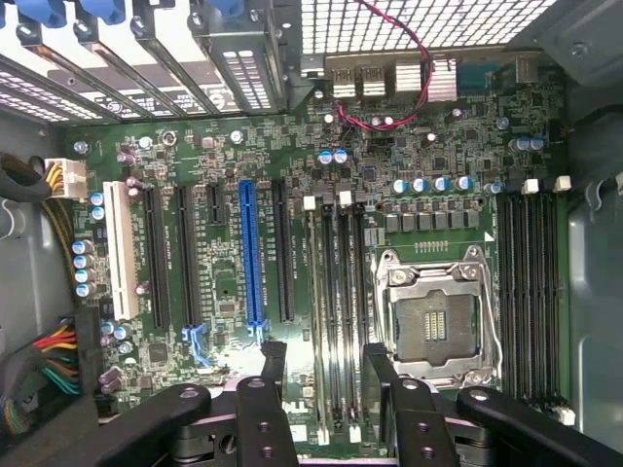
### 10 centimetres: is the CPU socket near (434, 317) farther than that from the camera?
yep

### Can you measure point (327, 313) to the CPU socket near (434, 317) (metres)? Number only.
0.069

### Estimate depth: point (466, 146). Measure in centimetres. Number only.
24.5

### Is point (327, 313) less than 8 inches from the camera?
nope

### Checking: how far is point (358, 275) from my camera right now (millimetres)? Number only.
247

